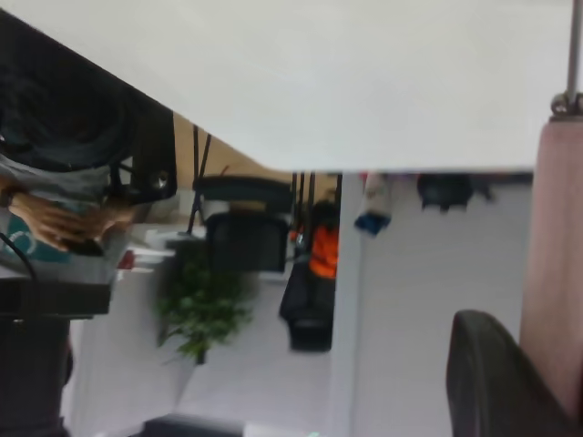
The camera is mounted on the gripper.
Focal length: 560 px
Compare the depth of the point at [106, 369] and the point at [301, 85]; which is closer to the camera? the point at [301, 85]
what depth is the point at [175, 294] at 3138 mm
Need depth of the point at [474, 127] from the camera. 472 mm
The point at [477, 322] vs the point at [105, 357]: is the first one nearer the camera? Return a boolean. true
Find the distance between the point at [44, 53] and the camera. 981 mm
The point at [106, 369] is how far from the point at [474, 127]? 2632 mm
